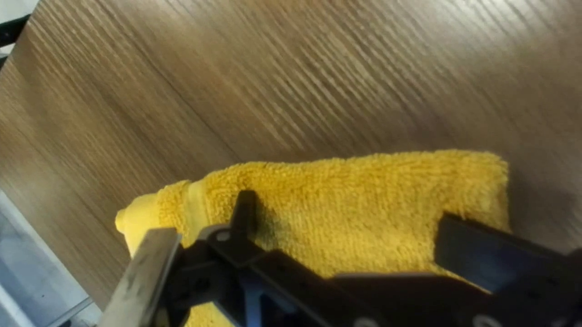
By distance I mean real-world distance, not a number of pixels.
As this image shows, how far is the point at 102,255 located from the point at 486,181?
0.212m

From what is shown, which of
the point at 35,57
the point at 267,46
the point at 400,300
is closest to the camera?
the point at 400,300

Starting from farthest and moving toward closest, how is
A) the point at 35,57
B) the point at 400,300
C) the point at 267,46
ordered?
1. the point at 35,57
2. the point at 267,46
3. the point at 400,300

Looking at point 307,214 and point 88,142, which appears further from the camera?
point 88,142

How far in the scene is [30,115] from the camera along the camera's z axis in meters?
0.201

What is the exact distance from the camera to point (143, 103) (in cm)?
17.6

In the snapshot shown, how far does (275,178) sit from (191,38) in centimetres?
7.9

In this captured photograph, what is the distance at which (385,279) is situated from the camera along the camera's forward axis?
0.094 m

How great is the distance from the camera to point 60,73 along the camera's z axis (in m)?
0.187

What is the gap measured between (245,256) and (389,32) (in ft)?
0.336

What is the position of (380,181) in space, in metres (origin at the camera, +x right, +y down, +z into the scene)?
(0.036, 0.007, 0.134)

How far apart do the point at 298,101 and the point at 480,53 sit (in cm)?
7.3

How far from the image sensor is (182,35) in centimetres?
16.1

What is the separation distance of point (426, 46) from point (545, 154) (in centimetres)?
6.1

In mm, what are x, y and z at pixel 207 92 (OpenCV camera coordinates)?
(-41, -35, 163)

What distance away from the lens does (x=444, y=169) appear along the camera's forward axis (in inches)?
5.03

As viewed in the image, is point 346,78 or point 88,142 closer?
point 346,78

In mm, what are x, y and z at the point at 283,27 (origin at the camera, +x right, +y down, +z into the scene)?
(-3, -60, 146)

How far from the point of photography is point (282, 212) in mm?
147

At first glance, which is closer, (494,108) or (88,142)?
(494,108)

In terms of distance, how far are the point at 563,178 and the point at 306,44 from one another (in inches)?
4.49

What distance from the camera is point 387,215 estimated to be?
135 mm

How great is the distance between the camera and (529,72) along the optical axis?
0.123 meters
